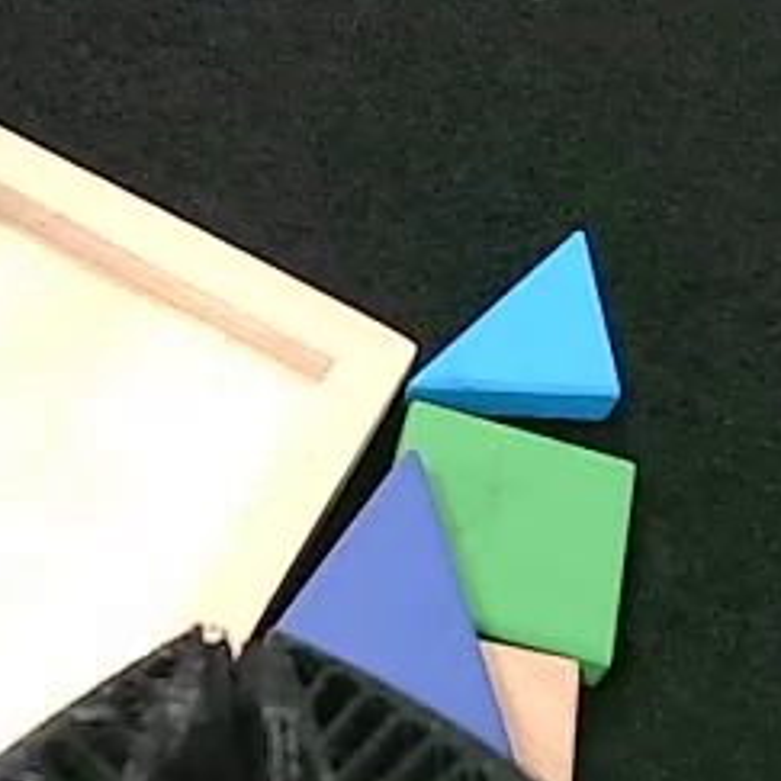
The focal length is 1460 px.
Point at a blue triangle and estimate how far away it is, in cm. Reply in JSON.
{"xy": [531, 335], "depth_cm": 22.7}
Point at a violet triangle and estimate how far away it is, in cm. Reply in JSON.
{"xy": [387, 596], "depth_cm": 20.0}
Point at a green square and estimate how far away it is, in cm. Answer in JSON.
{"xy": [531, 535], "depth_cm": 21.1}
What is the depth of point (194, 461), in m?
0.214
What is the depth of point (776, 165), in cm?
26.8
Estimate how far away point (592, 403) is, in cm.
22.8
